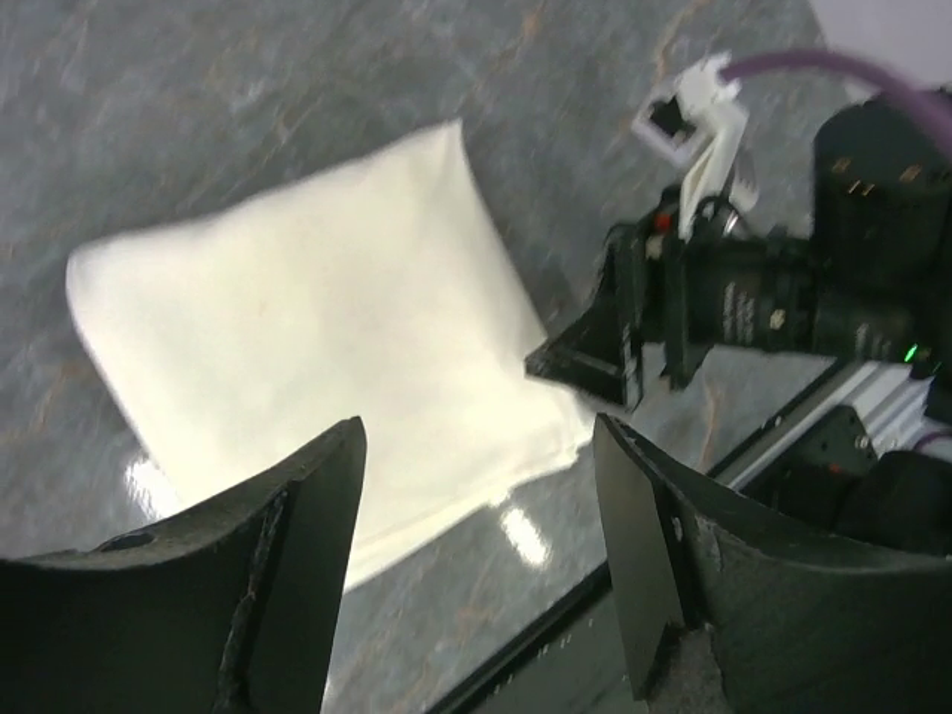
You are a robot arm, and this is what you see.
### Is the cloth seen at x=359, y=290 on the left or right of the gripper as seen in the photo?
left

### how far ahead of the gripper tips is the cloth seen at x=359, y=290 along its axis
approx. 0.195m

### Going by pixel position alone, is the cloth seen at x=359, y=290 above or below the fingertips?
above

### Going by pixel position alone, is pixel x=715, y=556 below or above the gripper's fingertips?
below

